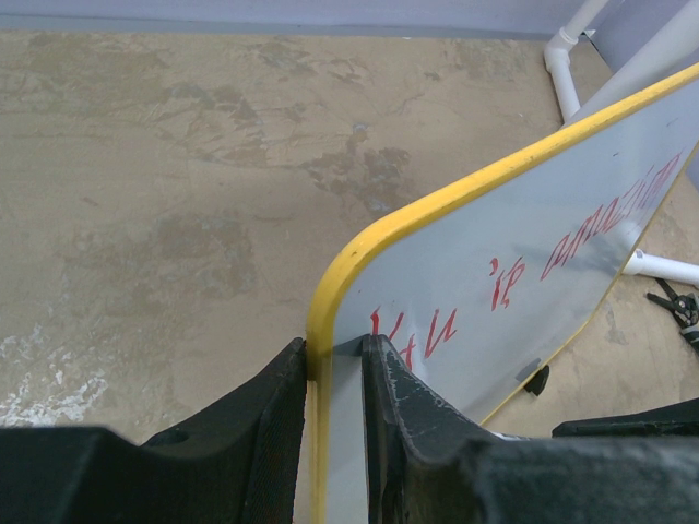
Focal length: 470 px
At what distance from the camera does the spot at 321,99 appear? 51.7cm.
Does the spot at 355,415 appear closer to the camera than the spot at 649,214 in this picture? Yes.
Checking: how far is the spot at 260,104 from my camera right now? 48.3cm.
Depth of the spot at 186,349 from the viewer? 35.0cm.
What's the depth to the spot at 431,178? 52.0cm.
